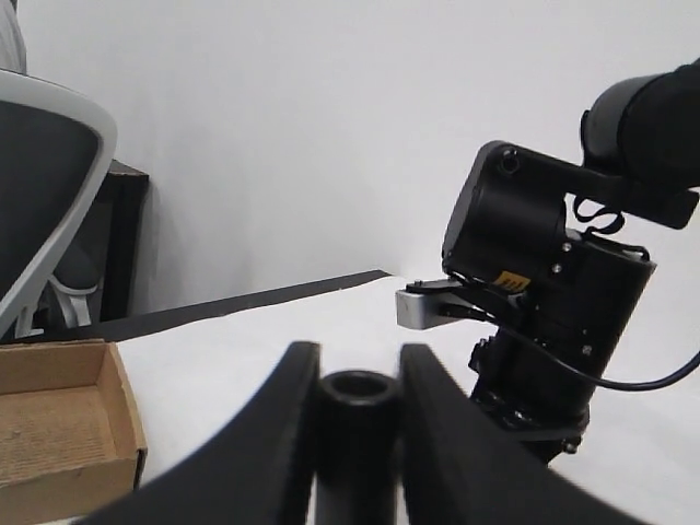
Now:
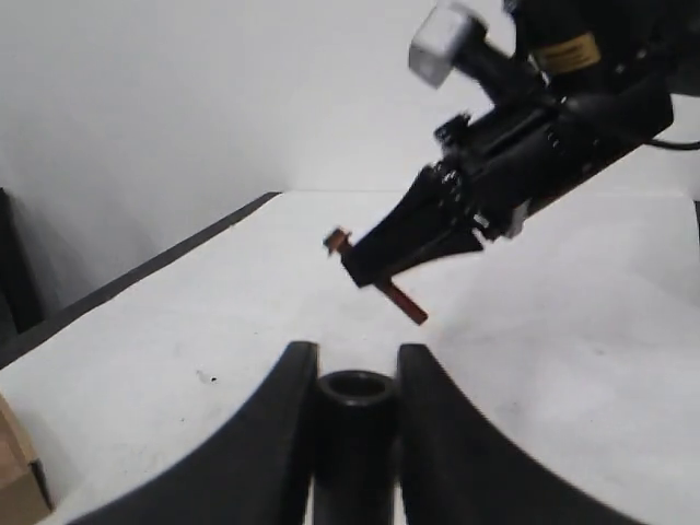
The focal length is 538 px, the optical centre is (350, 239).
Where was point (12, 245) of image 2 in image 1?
[132, 225]
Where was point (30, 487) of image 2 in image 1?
[128, 470]
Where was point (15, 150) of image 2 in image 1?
[175, 149]
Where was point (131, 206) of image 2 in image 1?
[250, 232]
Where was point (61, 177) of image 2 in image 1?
[202, 185]
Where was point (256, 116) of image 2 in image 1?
[397, 199]
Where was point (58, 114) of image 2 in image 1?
[225, 133]
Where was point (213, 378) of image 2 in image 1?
hidden
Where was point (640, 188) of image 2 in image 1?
out of view
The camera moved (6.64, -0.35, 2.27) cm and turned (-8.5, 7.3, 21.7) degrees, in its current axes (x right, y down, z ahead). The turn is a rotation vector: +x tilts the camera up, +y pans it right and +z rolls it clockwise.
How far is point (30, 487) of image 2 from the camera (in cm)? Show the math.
Same point in image 1: (128, 470)
Lens distortion: small
Corrected for the turn = (128, 470) rotated by (8.5, -7.3, -21.7) degrees = (150, 467)
Shift in x = 150 − 30 = 120 px
Pixels from centre = 150 − 350 = -200 px
Depth = (focal length × move right − pixels from centre × move ahead) / shift = (538 × 6.64 − (-200) × 2.27) / 120 = (3572.32 − (-454)) / 120 = 4026.32 / 120 = 33.6 cm
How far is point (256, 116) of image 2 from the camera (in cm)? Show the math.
Same point in image 1: (397, 199)
Lens distortion: small
Corrected for the turn = (397, 199) rotated by (8.5, -7.3, -21.7) degrees = (296, 117)
Shift in x = 296 − 256 = 40 px
Pixels from centre = 296 − 350 = -54 px
Depth = (focal length × move right − pixels from centre × move ahead) / shift = (538 × 6.64 − (-54) × 2.27) / 40 = (3572.32 − (-122.58)) / 40 = 3694.9 / 40 = 92.4 cm
